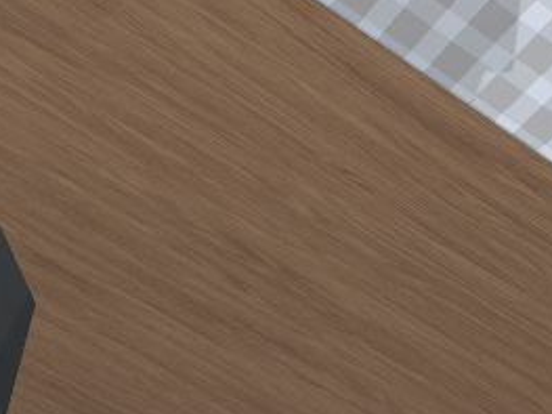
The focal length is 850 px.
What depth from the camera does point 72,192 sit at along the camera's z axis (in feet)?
5.078

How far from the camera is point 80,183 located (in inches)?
60.27

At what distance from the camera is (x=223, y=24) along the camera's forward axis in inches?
49.91

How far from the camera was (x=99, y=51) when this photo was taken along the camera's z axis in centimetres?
134.4
